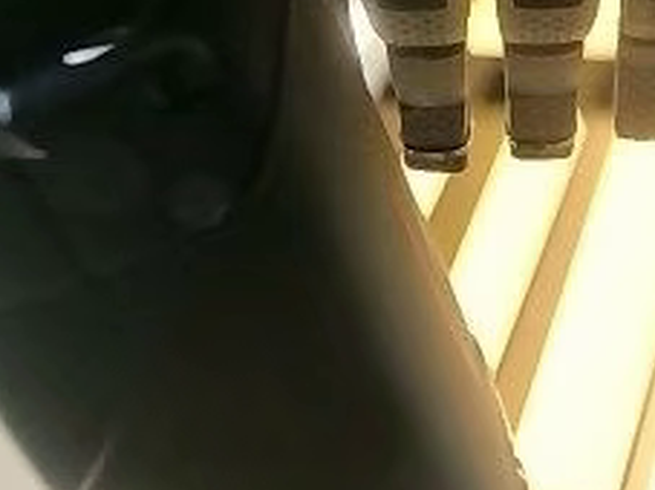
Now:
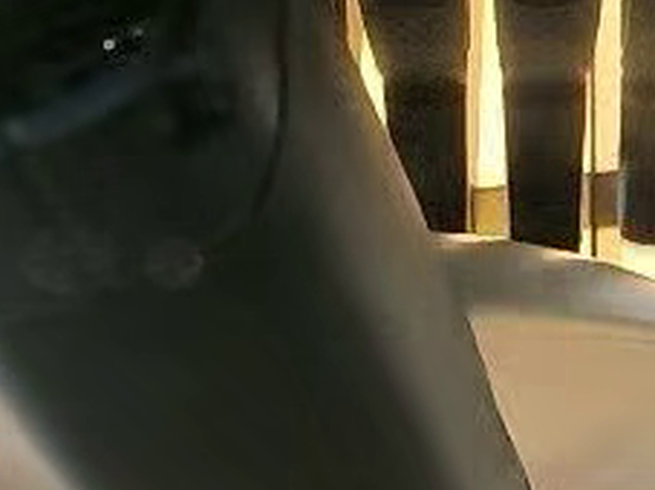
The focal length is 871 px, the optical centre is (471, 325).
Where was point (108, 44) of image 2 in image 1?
on the gripper
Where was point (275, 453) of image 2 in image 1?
on the gripper
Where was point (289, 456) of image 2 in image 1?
on the gripper
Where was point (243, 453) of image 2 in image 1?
on the gripper
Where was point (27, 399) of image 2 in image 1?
on the gripper
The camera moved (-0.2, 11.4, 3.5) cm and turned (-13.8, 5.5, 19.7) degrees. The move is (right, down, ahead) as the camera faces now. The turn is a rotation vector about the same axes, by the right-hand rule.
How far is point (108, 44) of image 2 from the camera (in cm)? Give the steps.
In image 1: it moves with the camera, so can't triangulate
Estimated depth ≈ 4.7 cm
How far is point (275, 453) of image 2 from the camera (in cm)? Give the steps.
In image 1: it moves with the camera, so can't triangulate
Estimated depth ≈ 6.2 cm
